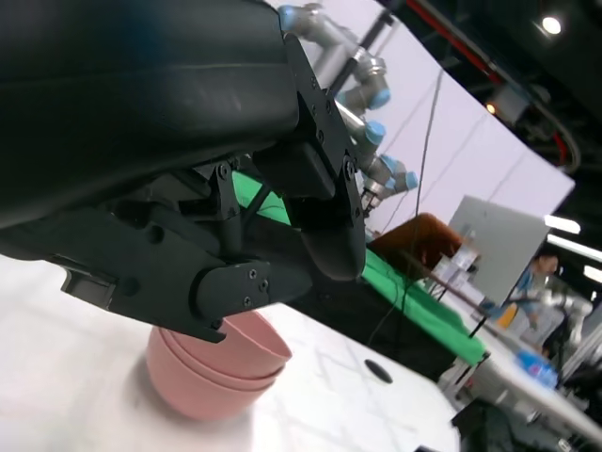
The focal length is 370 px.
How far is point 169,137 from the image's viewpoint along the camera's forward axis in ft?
0.214

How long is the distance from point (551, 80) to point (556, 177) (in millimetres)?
996

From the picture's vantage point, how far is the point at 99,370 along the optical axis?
29.7 centimetres

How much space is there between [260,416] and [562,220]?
4.899 metres

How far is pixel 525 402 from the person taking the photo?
1.193m

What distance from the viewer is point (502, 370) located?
1180mm

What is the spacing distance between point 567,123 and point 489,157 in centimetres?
138.8

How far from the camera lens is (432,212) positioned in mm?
2211

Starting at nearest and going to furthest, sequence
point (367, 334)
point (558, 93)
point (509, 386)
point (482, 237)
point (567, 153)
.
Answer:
1. point (367, 334)
2. point (509, 386)
3. point (482, 237)
4. point (558, 93)
5. point (567, 153)

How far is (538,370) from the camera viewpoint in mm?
1394

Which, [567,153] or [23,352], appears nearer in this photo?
[23,352]

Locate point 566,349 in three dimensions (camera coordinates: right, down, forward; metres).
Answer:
(1.659, 0.788, 2.348)

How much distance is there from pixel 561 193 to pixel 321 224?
2699mm

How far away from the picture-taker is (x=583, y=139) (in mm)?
3075

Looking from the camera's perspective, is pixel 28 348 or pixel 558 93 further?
pixel 558 93

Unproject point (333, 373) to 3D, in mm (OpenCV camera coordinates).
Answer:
(41, 222, 561)

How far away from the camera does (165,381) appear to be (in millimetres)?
282

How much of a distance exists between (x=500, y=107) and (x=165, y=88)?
133.95 inches

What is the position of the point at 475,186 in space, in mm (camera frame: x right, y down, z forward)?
(1011, -234, 2218)

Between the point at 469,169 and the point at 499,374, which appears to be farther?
the point at 469,169

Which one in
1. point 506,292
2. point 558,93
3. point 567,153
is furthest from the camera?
point 567,153

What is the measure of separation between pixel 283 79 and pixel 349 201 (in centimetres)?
5.9

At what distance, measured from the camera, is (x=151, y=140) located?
64mm
